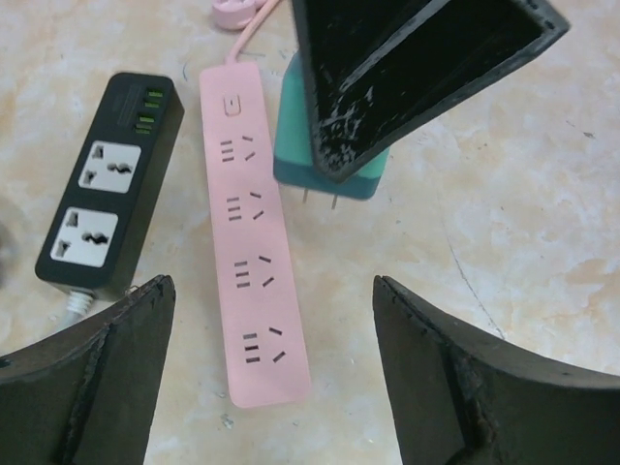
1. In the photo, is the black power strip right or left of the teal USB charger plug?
Left
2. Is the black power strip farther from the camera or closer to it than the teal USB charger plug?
Farther
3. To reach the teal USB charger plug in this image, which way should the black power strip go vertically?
Up
